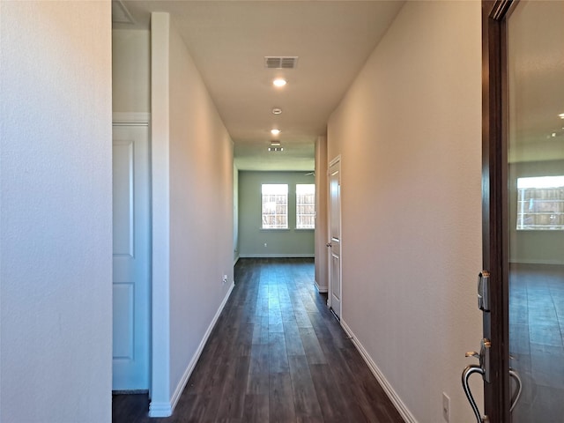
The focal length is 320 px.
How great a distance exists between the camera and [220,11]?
2115 mm

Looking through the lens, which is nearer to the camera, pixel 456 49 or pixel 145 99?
pixel 456 49

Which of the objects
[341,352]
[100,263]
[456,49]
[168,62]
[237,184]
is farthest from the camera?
[237,184]

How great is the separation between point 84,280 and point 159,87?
1.50 m

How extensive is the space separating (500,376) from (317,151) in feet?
16.6

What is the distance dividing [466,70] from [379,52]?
4.25ft

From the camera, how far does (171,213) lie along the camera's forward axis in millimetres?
2189

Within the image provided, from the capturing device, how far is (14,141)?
2.54 ft

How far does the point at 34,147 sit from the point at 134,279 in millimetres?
1749

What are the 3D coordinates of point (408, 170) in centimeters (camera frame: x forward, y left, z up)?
(202, -80, 26)

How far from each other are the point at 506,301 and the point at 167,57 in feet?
7.38

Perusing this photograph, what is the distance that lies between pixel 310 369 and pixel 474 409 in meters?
2.16

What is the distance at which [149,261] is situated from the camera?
2.38m

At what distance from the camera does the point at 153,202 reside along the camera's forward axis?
2125 mm

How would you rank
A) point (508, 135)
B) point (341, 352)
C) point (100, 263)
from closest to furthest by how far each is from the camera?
1. point (508, 135)
2. point (100, 263)
3. point (341, 352)

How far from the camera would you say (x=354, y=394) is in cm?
239

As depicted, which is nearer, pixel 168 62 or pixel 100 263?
pixel 100 263

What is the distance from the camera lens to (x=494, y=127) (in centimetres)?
86

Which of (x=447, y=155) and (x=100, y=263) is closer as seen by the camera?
(x=100, y=263)

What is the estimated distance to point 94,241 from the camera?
3.72 ft

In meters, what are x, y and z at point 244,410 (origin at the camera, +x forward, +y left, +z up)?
(2.21, 0.26, -1.38)

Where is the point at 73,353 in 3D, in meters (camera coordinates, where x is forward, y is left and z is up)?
(1.00, 0.66, -0.45)

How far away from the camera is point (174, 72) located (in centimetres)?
227
